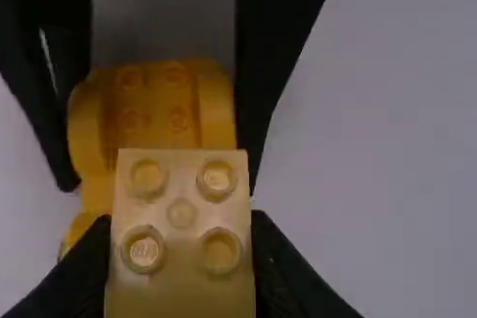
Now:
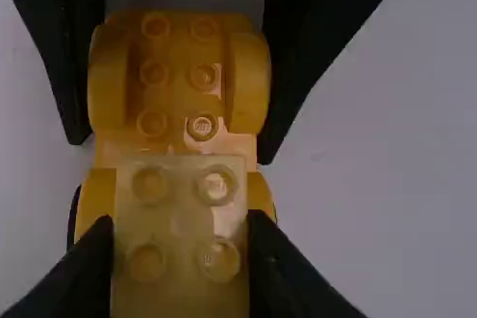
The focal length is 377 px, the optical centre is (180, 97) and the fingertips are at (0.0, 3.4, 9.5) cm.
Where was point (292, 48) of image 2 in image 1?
[244, 79]
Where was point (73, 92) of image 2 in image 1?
[59, 146]
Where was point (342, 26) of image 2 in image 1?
[284, 53]
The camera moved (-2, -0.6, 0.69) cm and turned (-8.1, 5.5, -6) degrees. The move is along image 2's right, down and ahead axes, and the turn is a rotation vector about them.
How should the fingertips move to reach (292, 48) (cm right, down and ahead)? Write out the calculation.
Same point in image 1: (244, 79)
Lens distortion: small
With the camera's turn undone = (244, 79) rotated by (8.1, -5.5, 6) degrees = (212, 30)
Shift in x = 212 - 292 = -80 px
Pixels from centre = 212 - 180 = 32 px
Depth = (focal length * move right - pixels from centre * move ahead) / shift = (377 * (-2) - 32 * 0.69) / (-80) = (-754 - 22.08) / (-80) = -776.08 / (-80) = 9.7 cm
Right of the camera = (x - centre x) * depth / focal length = (292 - 180) * 9.7 / 377 = 2.9 cm
Down from the camera = (y - centre y) * depth / focal length = (48 - 97) * 9.7 / 377 = -1.3 cm
From the fingertips = (right, down, depth) - fingertips = (2.9, -1.3, 9.7) - (0.0, 3.4, 9.5) = (2.9, -4.7, 0.2) cm
Between the fingers? no
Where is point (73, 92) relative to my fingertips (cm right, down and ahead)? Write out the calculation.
Same point in image 1: (59, 146)
Lens distortion: small
With the camera's turn undone = (59, 146) rotated by (8.1, -5.5, 6) degrees = (17, 78)
Shift in x = 17 - 73 = -56 px
Pixels from centre = 17 - 180 = -163 px
Depth = (focal length * move right - pixels from centre * move ahead) / shift = (377 * (-2) - (-163) * 0.69) / (-56) = (-754 - (-112.47)) / (-56) = -641.53 / (-56) = 11.5 cm
Right of the camera = (x - centre x) * depth / focal length = (73 - 180) * 11.5 / 377 = -3.3 cm
Down from the camera = (y - centre y) * depth / focal length = (92 - 97) * 11.5 / 377 = -0.2 cm
From the fingertips = (right, down, depth) - fingertips = (-3.3, -0.2, 11.5) - (0.0, 3.4, 9.5) = (-3.3, -3.6, 2.0) cm
Between the fingers? no
